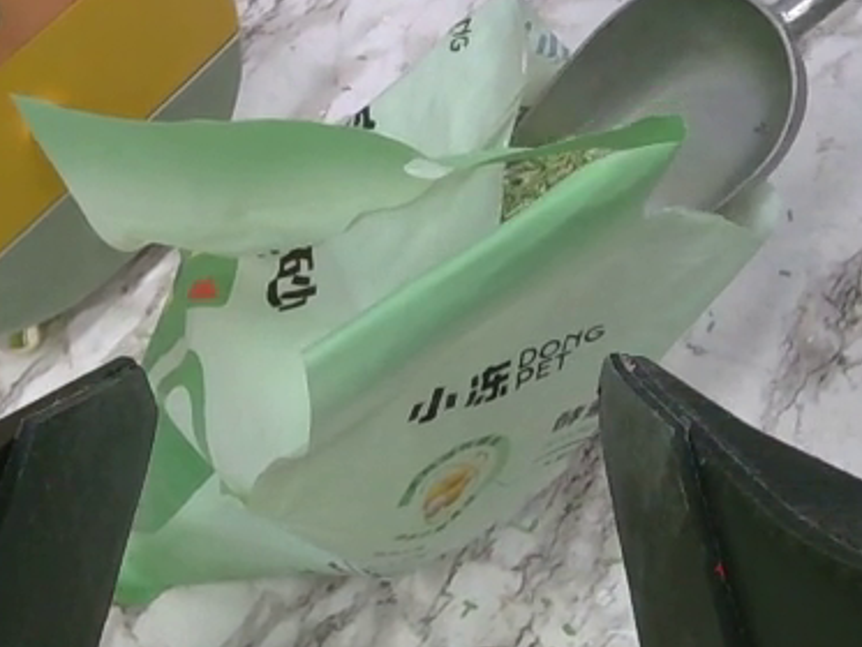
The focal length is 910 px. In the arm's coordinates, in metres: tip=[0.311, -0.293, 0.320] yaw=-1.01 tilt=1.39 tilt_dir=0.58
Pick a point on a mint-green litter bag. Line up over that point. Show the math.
Mint-green litter bag: pixel (375, 357)
Going straight down, the gripper lands at: (459, 627)
Error right in the image ≈ -0.006 m
Error up in the image ≈ 0.026 m
Image right, in the arm's axes = (cos(yaw), sin(yaw)) = (cos(-1.01), sin(-1.01)) = (0.532, -0.847)
Image up, in the arm's axes = (-sin(yaw), cos(yaw)) = (0.847, 0.532)
Move = error right × image right + error up × image up = -0.006 × (0.532, -0.847) + 0.026 × (0.847, 0.532) = (0.019, 0.019) m
Goal = tip + move = (0.311, -0.293) + (0.019, 0.019) = (0.330, -0.274) m
Length of the move = √(0.019² + 0.019²) = 0.027 m
Lined up before the move (within 0.02 m)? 0.027 ≥ 0.02, so no
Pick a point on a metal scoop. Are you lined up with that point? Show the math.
Metal scoop: pixel (703, 54)
Going straight down, the gripper lands at: (459, 627)
Error right in the image ≈ 0.098 m
Error up in the image ≈ 0.154 m
Image right, in the arm's axes = (cos(yaw), sin(yaw)) = (cos(-1.01), sin(-1.01)) = (0.532, -0.847)
Image up, in the arm's axes = (-sin(yaw), cos(yaw)) = (0.847, 0.532)
Move = error right × image right + error up × image up = 0.098 × (0.532, -0.847) + 0.154 × (0.847, 0.532) = (0.183, -0.001) m
Goal = tip + move = (0.311, -0.293) + (0.183, -0.001) = (0.494, -0.294) m
Length of the move = √(0.183² + (-0.001)²) = 0.183 m
Lined up (within 0.02 m)? 0.183 ≥ 0.02, so no
